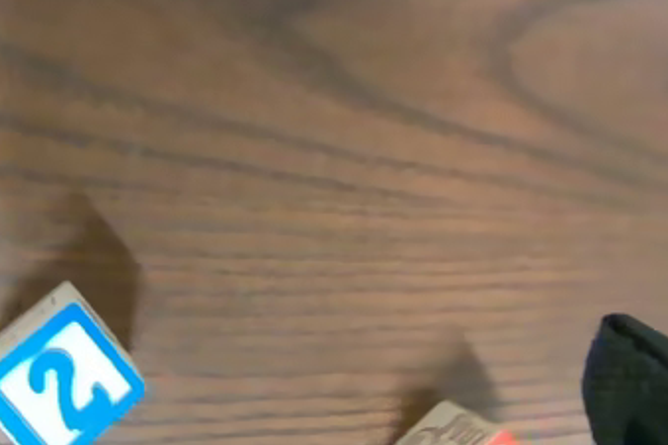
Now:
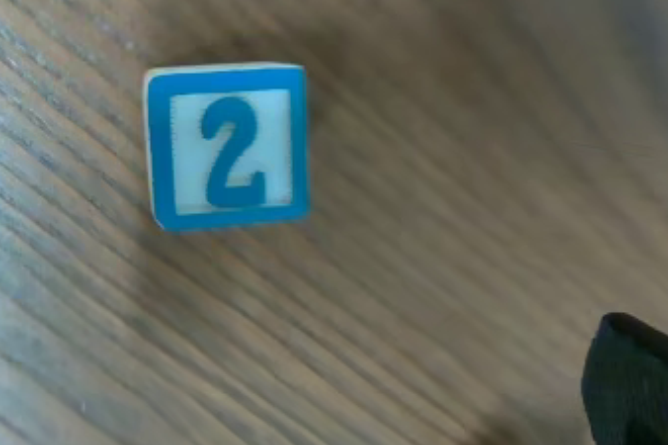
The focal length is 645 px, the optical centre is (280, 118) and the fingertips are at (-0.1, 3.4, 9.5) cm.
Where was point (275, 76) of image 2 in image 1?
[65, 316]
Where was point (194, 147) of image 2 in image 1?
[35, 403]
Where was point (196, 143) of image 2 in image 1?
[35, 399]
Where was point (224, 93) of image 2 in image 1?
[35, 354]
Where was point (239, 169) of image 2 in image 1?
[78, 394]
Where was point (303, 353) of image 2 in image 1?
out of view
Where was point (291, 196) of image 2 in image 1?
[129, 385]
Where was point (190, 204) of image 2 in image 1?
[59, 441]
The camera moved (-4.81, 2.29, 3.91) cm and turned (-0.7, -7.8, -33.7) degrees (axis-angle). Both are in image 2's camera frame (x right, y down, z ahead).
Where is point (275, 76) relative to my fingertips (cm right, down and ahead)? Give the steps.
In image 1: (65, 316)
Lens distortion: small
Corrected for the turn = (65, 316) rotated by (0.7, 7.8, 33.7) degrees = (88, 178)
Parallax in x = 88 - 275 = -187 px
Pixels from centre = 88 - 280 = -192 px
Depth = (focal length * move right - pixels from centre * move ahead) / parallax = (645 * (-4.81) - (-192) * 3.91) / (-187) = (-3102.45 - (-750.72)) / (-187) = -2351.73 / (-187) = 12.6 cm
Right of the camera = (x - centre x) * depth / focal length = (275 - 280) * 12.6 / 645 = -0.1 cm
Down from the camera = (y - centre y) * depth / focal length = (76 - 118) * 12.6 / 645 = -0.8 cm
From the fingertips = (right, down, depth) - fingertips = (-0.1, -0.8, 12.6) - (-0.1, 3.4, 9.5) = (0.0, -4.2, 3.1) cm
Would the fingertips close on that exact spot? no
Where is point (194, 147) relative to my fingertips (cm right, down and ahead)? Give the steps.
In image 1: (35, 403)
Lens distortion: small
Corrected for the turn = (35, 403) rotated by (0.7, 7.8, 33.7) degrees = (21, 230)
Parallax in x = 21 - 194 = -173 px
Pixels from centre = 21 - 280 = -259 px
Depth = (focal length * move right - pixels from centre * move ahead) / parallax = (645 * (-4.81) - (-259) * 3.91) / (-173) = (-3102.45 - (-1012.69)) / (-173) = -2089.76 / (-173) = 12.1 cm
Right of the camera = (x - centre x) * depth / focal length = (194 - 280) * 12.1 / 645 = -1.6 cm
Down from the camera = (y - centre y) * depth / focal length = (147 - 118) * 12.1 / 645 = 0.5 cm
From the fingertips = (right, down, depth) - fingertips = (-1.6, 0.5, 12.1) - (-0.1, 3.4, 9.5) = (-1.5, -2.9, 2.6) cm
Would the fingertips close on that exact spot? no
